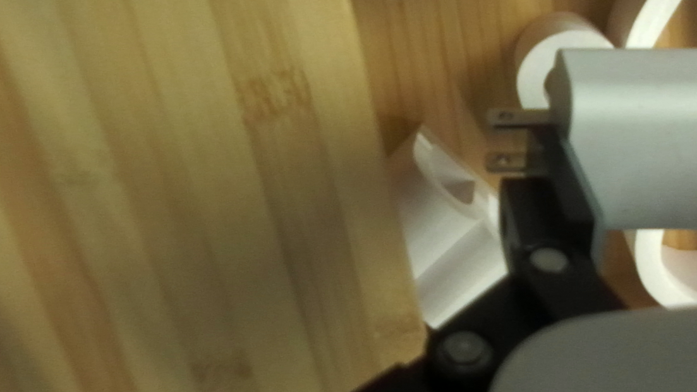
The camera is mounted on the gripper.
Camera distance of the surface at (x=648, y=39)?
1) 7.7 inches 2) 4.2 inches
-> 1
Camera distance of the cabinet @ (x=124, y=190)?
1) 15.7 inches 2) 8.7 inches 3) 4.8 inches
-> 2
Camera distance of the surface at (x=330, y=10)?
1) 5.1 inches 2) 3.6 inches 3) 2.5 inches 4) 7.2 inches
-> 4
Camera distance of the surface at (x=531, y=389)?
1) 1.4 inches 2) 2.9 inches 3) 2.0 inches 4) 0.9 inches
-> 2
